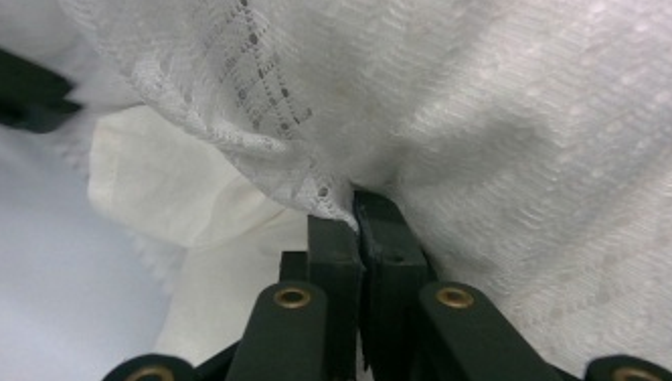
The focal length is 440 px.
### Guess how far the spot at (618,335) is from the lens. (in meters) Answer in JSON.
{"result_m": 0.09}

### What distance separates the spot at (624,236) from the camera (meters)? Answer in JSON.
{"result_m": 0.09}

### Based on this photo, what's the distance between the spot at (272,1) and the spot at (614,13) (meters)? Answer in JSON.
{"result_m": 0.06}

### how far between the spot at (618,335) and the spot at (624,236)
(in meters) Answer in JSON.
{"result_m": 0.02}

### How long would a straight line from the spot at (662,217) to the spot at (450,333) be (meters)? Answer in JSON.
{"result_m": 0.06}

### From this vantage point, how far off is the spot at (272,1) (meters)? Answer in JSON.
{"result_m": 0.09}

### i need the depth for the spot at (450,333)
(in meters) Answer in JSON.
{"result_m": 0.06}

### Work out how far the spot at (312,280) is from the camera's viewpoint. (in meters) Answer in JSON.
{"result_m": 0.08}

